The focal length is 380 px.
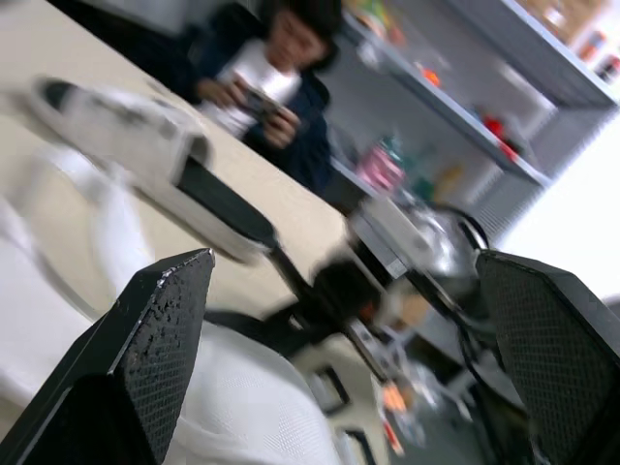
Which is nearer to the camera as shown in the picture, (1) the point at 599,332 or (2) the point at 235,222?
(1) the point at 599,332

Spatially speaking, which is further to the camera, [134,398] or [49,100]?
[49,100]

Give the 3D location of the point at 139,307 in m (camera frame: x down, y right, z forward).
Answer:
(0.013, -0.030, 0.066)

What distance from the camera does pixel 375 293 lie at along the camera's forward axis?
0.242m

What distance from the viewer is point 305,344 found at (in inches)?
10.53

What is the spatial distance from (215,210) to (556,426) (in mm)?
329

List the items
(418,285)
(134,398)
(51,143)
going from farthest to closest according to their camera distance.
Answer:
(51,143)
(418,285)
(134,398)

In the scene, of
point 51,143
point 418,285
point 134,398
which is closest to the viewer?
point 134,398

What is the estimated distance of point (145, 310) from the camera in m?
0.066

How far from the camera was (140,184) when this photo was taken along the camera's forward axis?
13.74 inches

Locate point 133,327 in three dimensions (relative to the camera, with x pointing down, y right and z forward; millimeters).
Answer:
(16, -29, 62)

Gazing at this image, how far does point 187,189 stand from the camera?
0.359 meters

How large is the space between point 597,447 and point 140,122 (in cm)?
36.8

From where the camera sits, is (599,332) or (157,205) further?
(157,205)

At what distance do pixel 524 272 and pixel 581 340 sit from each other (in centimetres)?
2.0

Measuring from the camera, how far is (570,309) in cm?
6.8

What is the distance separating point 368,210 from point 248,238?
0.171 m

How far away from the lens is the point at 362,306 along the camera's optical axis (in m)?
0.246

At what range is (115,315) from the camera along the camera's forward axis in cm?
6.6

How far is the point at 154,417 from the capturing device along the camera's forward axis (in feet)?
0.220

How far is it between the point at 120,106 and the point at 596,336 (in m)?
0.376

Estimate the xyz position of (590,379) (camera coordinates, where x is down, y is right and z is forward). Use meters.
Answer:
(0.024, 0.046, 0.062)
